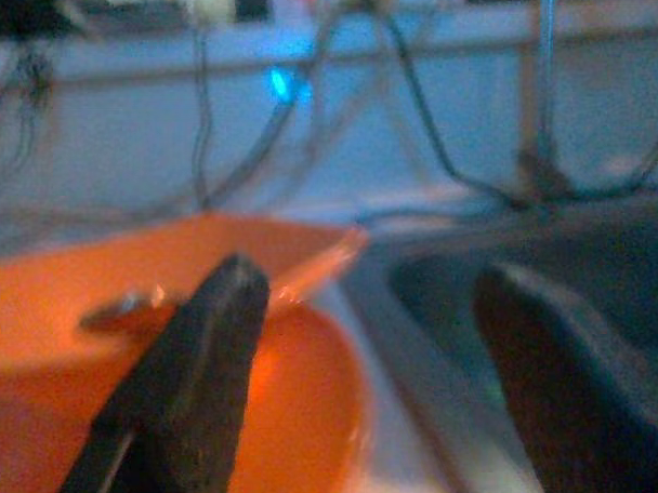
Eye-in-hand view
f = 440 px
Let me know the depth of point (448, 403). 19.4 cm
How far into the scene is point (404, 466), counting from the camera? 15.8 cm
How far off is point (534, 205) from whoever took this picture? 52.2 cm
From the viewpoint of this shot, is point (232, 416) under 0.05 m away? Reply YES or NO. NO
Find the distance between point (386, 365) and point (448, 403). 4.7 cm
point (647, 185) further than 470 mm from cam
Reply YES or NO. YES
